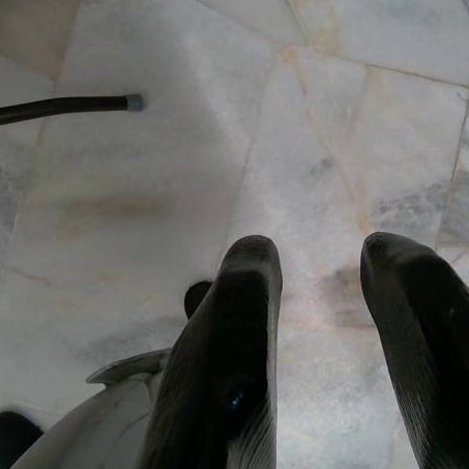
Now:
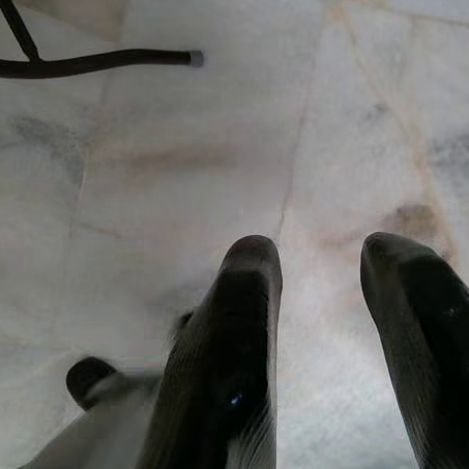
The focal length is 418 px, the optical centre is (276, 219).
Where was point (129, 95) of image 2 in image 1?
[67, 137]
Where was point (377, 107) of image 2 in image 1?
[323, 161]
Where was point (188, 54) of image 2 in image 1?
[125, 99]
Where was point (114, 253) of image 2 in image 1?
[43, 300]
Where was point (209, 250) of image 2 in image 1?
[139, 302]
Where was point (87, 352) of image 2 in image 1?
[10, 400]
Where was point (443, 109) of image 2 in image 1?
[393, 166]
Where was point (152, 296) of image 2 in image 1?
[79, 347]
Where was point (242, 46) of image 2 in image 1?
[186, 89]
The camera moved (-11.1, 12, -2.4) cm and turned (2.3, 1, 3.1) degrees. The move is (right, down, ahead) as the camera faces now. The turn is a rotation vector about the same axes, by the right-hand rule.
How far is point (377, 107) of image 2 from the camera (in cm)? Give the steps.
In image 1: (323, 161)
Lens distortion: small
With the camera's turn undone = (323, 161) rotated by (-2.3, -1, -3.1) degrees = (313, 176)
Shift in y = 176 − 107 = 69 px
Pixels from centre = 176 − 219 = -43 px
Depth = (focal length × move down − pixels from centre × move ahead) / shift = (418 × 12 − (-43) × (-2.4)) / 69 = (5016 − 103.2) / 69 = 4912.8 / 69 = 71.2 cm
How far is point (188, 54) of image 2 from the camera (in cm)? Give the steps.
In image 1: (125, 99)
Lens distortion: small
With the camera's turn undone = (125, 99) rotated by (-2.3, -1, -3.1) degrees = (112, 125)
Shift in x = 112 − 188 = -76 px
Pixels from centre = 112 − 276 = -164 px
Depth = (focal length × move right − pixels from centre × move ahead) / shift = (418 × (-11.1) − (-164) × (-2.4)) / (-76) = (-4639.8 − 393.6) / (-76) = -5033.4 / (-76) = 66.2 cm
